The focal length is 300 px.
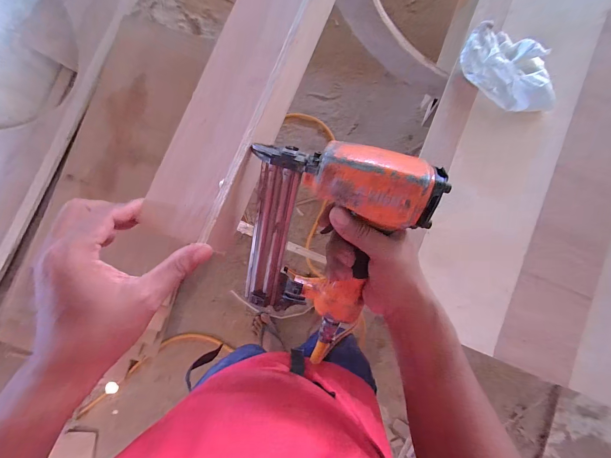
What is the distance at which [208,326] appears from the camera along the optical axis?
142.4 cm

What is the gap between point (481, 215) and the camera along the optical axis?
0.462 metres

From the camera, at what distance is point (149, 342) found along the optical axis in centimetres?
129.0

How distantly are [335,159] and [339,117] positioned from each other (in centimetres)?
138.2

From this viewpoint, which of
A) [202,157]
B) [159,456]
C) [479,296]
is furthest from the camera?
[479,296]

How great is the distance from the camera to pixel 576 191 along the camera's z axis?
54.9cm

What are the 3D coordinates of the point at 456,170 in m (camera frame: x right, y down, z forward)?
(0.251, -0.098, 0.491)

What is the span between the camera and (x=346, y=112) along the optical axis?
59.13 inches

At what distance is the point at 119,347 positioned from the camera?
8.90 inches

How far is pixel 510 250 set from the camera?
473 millimetres

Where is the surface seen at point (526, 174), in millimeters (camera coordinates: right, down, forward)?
(360, -89, 480)

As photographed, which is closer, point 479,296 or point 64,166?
point 479,296

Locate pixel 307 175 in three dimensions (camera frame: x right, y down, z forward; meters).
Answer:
(0.002, -0.049, 0.267)

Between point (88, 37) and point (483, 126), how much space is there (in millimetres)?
1773

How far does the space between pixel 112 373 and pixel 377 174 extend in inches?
64.83

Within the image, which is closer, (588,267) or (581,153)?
(588,267)

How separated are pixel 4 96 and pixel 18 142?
29.0 centimetres

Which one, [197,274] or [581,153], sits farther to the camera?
[197,274]

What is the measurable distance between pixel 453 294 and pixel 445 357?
225 mm

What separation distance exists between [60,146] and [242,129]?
5.415 ft

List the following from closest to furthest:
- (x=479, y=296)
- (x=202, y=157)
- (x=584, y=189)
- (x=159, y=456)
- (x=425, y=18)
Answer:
(x=159, y=456), (x=202, y=157), (x=479, y=296), (x=584, y=189), (x=425, y=18)

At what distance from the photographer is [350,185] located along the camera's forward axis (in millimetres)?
250

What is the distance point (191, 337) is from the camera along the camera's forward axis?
1.299 m
